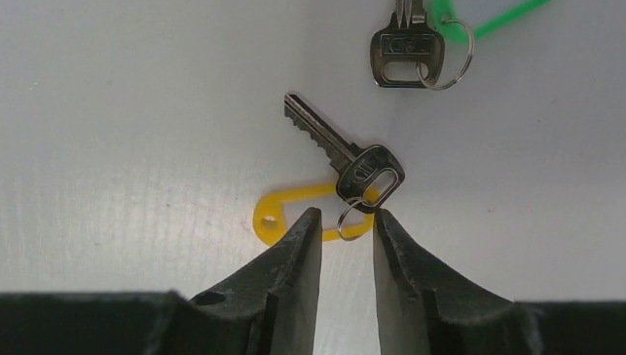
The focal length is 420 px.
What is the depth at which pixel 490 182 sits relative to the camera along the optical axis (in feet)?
0.519

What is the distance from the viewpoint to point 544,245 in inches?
6.66

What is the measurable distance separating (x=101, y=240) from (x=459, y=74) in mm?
142

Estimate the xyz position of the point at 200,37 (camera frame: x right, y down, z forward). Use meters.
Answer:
(-0.036, -0.045, 0.138)

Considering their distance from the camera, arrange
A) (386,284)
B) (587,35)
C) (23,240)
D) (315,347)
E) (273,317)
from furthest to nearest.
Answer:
1. (315,347)
2. (23,240)
3. (587,35)
4. (386,284)
5. (273,317)

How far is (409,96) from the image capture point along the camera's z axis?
0.145 meters

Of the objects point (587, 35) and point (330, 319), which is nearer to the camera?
point (587, 35)

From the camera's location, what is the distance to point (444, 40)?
5.28 inches

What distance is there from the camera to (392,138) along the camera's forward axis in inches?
5.95

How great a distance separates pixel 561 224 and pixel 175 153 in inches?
6.09

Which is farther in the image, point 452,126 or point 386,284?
point 452,126

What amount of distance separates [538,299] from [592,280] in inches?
1.01

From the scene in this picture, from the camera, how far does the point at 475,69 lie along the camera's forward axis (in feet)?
0.466

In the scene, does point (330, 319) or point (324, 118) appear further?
point (330, 319)

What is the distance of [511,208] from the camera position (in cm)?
16.2

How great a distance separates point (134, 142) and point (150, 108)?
0.014m

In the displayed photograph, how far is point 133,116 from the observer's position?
0.147 metres

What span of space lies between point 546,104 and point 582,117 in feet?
0.053

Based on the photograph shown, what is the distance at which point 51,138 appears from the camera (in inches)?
5.90

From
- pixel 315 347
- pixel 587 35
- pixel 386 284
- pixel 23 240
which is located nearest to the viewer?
pixel 386 284

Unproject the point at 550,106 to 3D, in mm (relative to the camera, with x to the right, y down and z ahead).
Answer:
(88, -26, 147)

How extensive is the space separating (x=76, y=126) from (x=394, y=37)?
11.1 cm

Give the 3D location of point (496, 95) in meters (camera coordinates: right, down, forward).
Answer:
(0.066, -0.030, 0.145)
